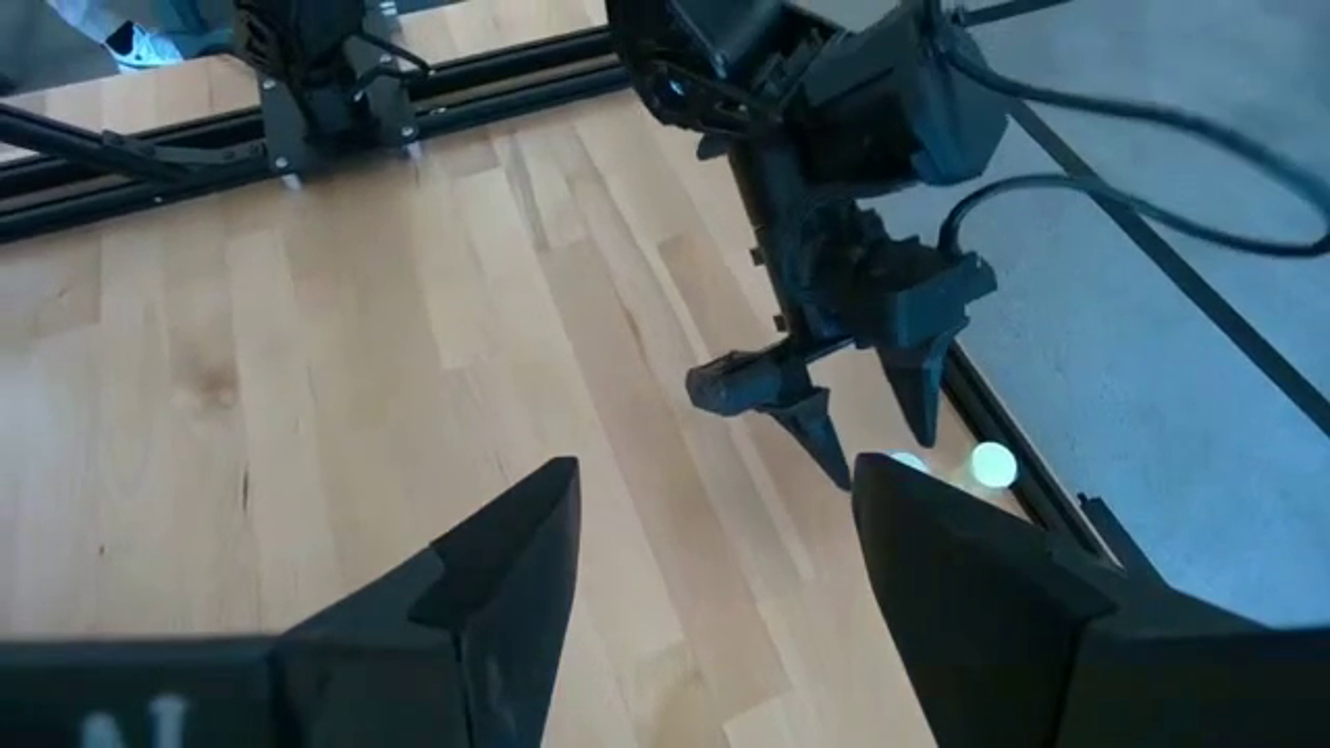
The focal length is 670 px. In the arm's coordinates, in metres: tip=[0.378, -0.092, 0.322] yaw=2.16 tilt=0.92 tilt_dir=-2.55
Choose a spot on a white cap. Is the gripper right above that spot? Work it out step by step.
White cap: at (994, 468)
Spot straight below the gripper: (685, 703)
Error right in the image ~ 0.185 m
Error up in the image ~ 0.119 m
Image right, in the arm's axes = (cos(yaw), sin(yaw)) = (cos(2.16), sin(2.16)) = (-0.556, 0.831)
Image up, in the arm's axes = (-sin(yaw), cos(yaw)) = (-0.831, -0.556)
Move = error right * image right + error up * image up = 0.185 * (-0.556, 0.831) + 0.119 * (-0.831, -0.556) = (-0.202, 0.088) m
Goal = tip + move = (0.378, -0.092) + (-0.202, 0.088) = (0.176, -0.004) m
Distance to move = sqrt((-0.202)**2 + 0.088**2) = 0.220 m
Lined up (within 0.02 m)? 0.220 >= 0.02, so no
